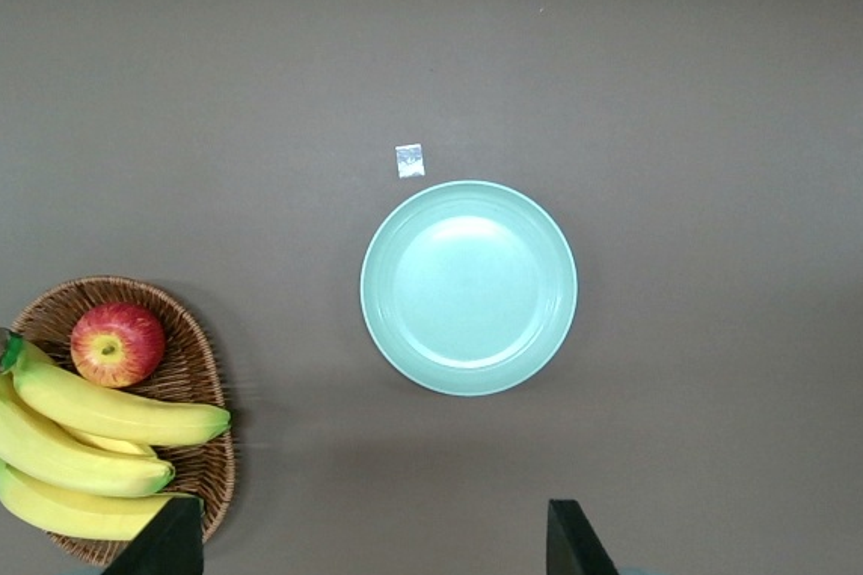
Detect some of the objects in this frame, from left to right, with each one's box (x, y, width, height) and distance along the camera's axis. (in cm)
1. brown wicker basket: [12, 276, 223, 290]; 55.2 cm
2. red apple: [71, 302, 95, 86]; 49.5 cm
3. turquoise plate: [361, 181, 217, 214]; 55.0 cm
4. small silver sticker: [395, 143, 30, 35]; 55.1 cm

